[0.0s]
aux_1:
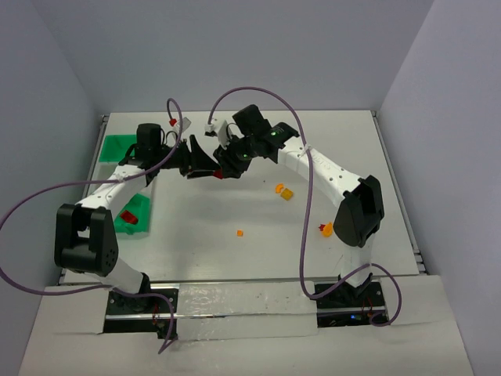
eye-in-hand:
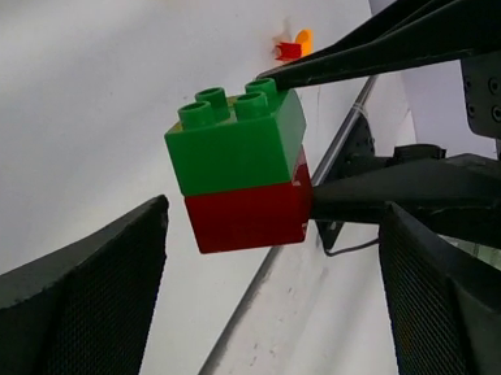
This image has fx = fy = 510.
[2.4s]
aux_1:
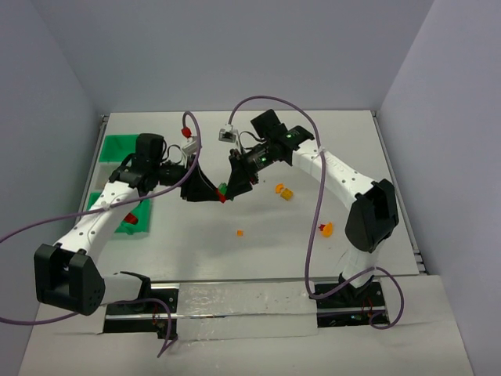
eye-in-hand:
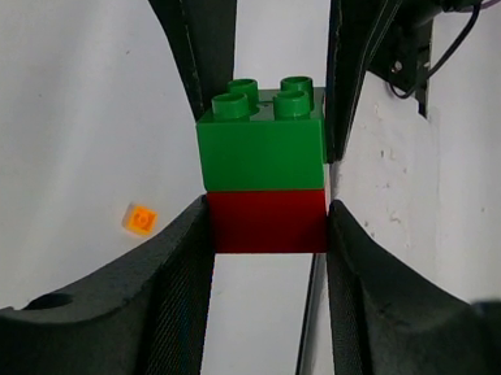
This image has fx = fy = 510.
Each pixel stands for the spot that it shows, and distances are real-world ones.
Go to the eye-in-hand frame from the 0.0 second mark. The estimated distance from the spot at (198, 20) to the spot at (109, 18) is 94 mm.
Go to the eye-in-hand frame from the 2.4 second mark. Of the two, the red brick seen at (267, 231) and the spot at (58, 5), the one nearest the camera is the red brick seen at (267, 231).
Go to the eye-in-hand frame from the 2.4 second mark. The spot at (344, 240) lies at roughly 109 mm from the camera.
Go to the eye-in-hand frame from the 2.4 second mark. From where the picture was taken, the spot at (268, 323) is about 397 mm away.
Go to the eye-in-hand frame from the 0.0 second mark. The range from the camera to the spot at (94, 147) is 340 mm.
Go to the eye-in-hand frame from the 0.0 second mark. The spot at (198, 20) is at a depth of 416 mm.
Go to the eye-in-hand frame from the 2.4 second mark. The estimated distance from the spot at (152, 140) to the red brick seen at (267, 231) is 267 mm.
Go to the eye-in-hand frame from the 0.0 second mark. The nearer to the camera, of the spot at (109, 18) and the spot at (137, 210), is the spot at (137, 210).
